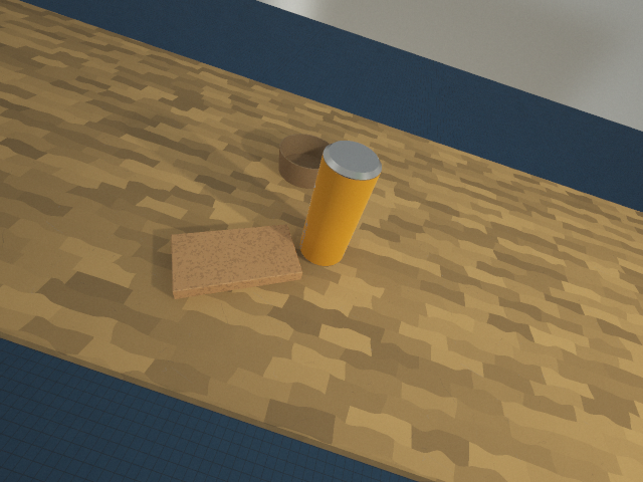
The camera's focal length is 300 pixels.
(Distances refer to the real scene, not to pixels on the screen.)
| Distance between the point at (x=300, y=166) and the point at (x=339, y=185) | 15.6 centimeters |
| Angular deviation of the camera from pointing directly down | 41° |
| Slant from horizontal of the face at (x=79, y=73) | 0° |
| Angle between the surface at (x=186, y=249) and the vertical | 90° |
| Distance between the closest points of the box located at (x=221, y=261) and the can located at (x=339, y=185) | 0.9 centimeters |
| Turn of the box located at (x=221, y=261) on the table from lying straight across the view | 18° |
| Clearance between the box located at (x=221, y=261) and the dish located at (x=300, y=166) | 8.5 centimeters |
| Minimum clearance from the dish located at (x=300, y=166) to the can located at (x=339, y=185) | 7.9 centimeters |
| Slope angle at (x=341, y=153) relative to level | 0° |
